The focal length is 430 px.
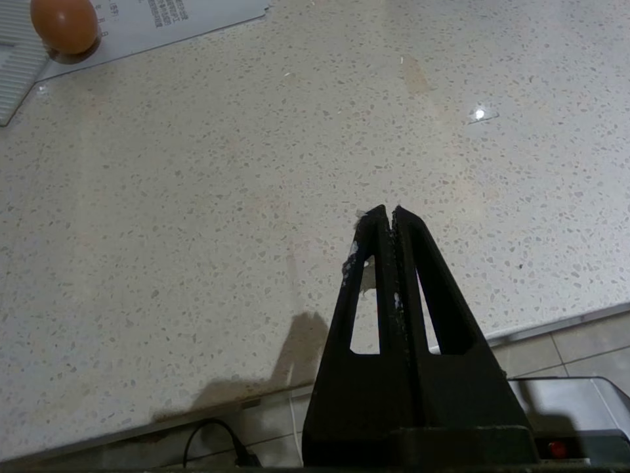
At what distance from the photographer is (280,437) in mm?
1043

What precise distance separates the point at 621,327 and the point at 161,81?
1.22m

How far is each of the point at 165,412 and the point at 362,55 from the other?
295 millimetres

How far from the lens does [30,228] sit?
30.5cm

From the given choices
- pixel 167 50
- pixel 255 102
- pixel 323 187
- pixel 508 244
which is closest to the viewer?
pixel 508 244

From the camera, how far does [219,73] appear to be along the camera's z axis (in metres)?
0.35

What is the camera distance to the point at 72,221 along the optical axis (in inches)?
11.99

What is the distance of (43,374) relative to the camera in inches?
10.16

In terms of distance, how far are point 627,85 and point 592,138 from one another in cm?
6.7

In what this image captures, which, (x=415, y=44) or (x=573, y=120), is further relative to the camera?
(x=415, y=44)

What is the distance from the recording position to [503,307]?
0.25 meters

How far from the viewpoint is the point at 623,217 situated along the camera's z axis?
0.865ft

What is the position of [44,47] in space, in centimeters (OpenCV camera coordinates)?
(-22.5, -15.8, 37.7)

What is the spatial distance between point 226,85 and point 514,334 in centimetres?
27.9

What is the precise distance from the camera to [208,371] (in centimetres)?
24.9

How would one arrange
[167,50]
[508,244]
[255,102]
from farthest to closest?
[167,50] → [255,102] → [508,244]

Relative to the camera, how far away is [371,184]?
0.29 metres

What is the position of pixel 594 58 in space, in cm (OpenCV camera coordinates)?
(22.8, -14.5, 32.7)

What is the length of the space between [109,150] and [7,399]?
175 mm

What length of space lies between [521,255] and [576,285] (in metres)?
0.04

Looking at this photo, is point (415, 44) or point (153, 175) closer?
point (153, 175)

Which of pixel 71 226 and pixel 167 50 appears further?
pixel 167 50

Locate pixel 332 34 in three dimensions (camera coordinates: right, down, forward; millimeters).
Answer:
(16, -172, 362)
